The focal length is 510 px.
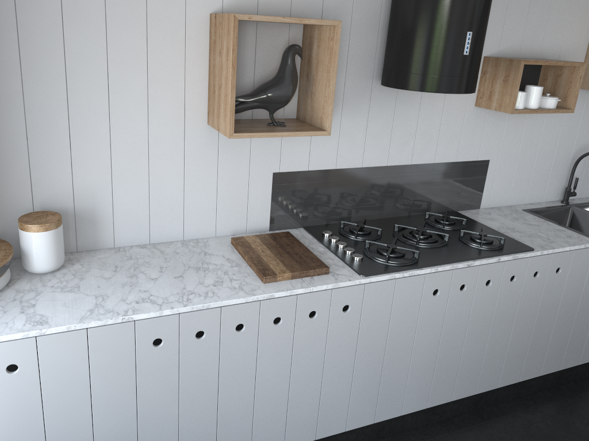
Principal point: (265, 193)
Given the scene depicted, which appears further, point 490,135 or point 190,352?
point 490,135

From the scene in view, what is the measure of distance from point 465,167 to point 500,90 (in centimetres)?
47

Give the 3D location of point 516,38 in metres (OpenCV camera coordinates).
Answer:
(1.33, -0.82, 2.70)

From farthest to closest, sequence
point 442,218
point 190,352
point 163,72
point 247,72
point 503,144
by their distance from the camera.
point 503,144
point 442,218
point 247,72
point 163,72
point 190,352

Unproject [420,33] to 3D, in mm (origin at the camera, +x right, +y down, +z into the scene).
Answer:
(633, -658, 2082)

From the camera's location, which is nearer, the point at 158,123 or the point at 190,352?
the point at 190,352

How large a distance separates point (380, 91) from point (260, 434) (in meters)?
1.65

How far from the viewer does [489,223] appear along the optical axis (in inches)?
109

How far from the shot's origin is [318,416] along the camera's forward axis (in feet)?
7.22

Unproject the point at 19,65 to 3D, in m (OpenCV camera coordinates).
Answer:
(-0.90, -0.47, 1.85)

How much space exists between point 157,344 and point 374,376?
102cm

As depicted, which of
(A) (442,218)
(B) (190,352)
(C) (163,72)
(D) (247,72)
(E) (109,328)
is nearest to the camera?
(E) (109,328)

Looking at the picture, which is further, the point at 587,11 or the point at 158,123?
the point at 587,11

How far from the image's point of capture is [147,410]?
1852 millimetres

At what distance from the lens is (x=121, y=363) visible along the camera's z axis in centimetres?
175

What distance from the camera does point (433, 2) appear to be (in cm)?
203

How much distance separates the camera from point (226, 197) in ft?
7.67

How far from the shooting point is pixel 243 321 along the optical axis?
6.20 feet

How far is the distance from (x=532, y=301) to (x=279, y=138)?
150cm

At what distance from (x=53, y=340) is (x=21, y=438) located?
38cm

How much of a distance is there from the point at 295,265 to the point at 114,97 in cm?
99

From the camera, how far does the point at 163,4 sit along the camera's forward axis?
198 centimetres

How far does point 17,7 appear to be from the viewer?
180 cm
